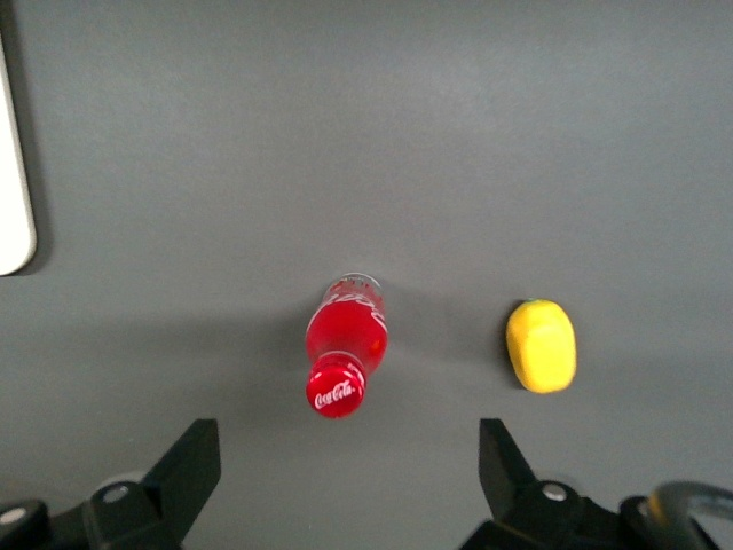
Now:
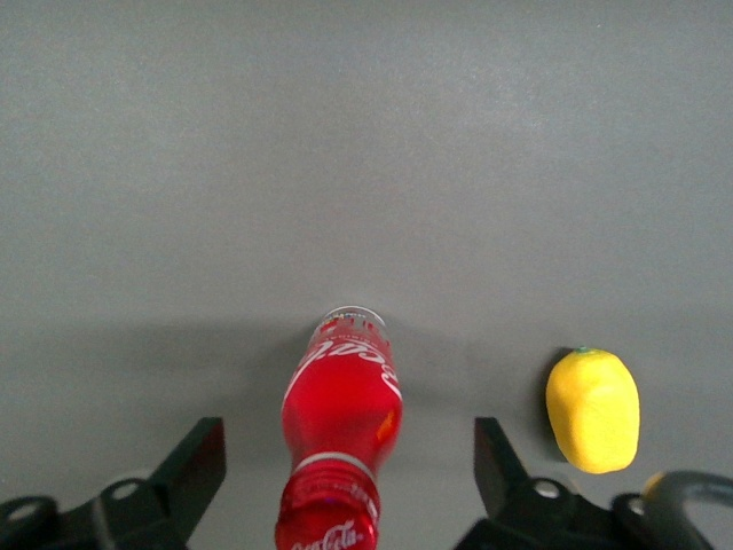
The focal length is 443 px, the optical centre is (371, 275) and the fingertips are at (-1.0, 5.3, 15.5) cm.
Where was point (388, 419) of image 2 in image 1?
[376, 343]
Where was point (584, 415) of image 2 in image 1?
[531, 348]
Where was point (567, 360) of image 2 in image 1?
[520, 308]
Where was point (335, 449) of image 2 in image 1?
[337, 352]
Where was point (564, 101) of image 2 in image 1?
[512, 107]
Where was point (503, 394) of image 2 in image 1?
[473, 337]
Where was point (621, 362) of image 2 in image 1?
[561, 309]
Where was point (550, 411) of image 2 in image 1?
[509, 349]
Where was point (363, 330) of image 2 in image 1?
[361, 288]
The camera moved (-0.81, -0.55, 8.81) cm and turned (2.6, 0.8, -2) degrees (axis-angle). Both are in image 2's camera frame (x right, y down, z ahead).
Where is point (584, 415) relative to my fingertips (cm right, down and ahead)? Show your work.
In image 1: (531, 348)
Lens distortion: small
With the camera's turn undone = (531, 348) rotated by (-2.6, -0.8, 2) degrees = (522, 374)
Shift in x = 522 - 584 = -62 px
Pixels from centre = 522 - 371 = 151 px
Depth = (focal length * move right - pixels from centre * move ahead) / shift = (443 * (-0.81) - 151 * 8.81) / (-62) = (-358.83 - 1330.31) / (-62) = -1689.14 / (-62) = 27.2 cm
Right of the camera ≈ 13.3 cm
Down from the camera ≈ 8.7 cm
From the fingertips = (right, down, depth) - fingertips = (13.3, 8.7, 27.2) - (-1.0, 5.3, 15.5) = (14.3, 3.4, 11.7) cm
Would closing now pinch that exact spot? no
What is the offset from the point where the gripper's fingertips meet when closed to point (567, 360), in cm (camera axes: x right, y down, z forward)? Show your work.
In image 1: (520, 308)
Lens distortion: small
With the camera's turn undone = (520, 308) rotated by (-2.6, -0.8, 2) degrees = (512, 333)
Shift in x = 512 - 567 = -55 px
Pixels from centre = 512 - 371 = 141 px
Depth = (focal length * move right - pixels from centre * move ahead) / shift = (443 * (-0.81) - 141 * 8.81) / (-55) = (-358.83 - 1242.21) / (-55) = -1601.04 / (-55) = 29.1 cm
Right of the camera = (x - centre x) * depth / focal length = (567 - 371) * 29.1 / 443 = 12.9 cm
Down from the camera = (y - centre y) * depth / focal length = (360 - 275) * 29.1 / 443 = 5.6 cm
From the fingertips = (right, down, depth) - fingertips = (12.9, 5.6, 29.1) - (-1.0, 5.3, 15.5) = (13.9, 0.3, 13.6) cm
Would closing now pinch that exact spot? no
